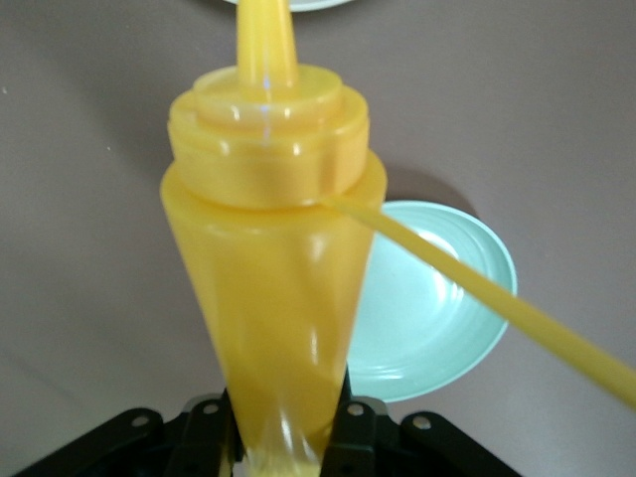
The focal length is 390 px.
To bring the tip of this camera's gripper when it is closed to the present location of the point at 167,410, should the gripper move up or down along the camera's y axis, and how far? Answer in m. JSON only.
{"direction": "down", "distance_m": 0.107}

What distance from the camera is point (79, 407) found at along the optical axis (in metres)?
0.359

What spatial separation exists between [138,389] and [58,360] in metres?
0.072

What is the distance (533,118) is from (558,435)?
15.42 inches

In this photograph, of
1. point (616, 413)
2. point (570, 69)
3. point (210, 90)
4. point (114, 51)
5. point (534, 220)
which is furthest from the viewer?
point (616, 413)

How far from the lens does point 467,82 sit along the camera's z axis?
0.794 ft

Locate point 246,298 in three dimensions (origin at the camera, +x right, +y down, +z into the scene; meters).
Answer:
(-0.015, 0.012, 0.078)

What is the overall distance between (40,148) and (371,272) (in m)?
0.240

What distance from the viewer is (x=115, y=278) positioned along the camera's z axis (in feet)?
0.961

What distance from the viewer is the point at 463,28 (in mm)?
227

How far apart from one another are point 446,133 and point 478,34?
60 millimetres

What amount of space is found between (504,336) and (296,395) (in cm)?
31.7

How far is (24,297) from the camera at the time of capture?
11.59 inches

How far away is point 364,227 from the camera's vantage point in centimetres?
9.3

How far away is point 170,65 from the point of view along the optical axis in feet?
0.734

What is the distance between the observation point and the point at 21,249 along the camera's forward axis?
27.4cm

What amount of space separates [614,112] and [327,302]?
0.925 feet

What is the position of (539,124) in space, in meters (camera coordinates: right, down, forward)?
(0.149, -0.079, 0.259)

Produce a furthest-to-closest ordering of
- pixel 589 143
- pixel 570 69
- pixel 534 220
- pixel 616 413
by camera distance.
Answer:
pixel 616 413, pixel 534 220, pixel 589 143, pixel 570 69

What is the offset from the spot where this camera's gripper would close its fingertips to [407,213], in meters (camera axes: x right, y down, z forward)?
(0.071, -0.078, 0.100)

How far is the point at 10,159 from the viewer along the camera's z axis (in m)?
0.243

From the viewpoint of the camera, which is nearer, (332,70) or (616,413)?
(332,70)

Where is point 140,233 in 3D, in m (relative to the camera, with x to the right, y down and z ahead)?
(-0.130, -0.005, 0.276)

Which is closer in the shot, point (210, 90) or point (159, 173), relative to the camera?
point (210, 90)

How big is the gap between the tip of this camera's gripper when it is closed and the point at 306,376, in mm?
70

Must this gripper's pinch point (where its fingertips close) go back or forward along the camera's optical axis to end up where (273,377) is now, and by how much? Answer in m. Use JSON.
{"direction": "back", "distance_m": 0.070}

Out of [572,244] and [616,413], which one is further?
[616,413]
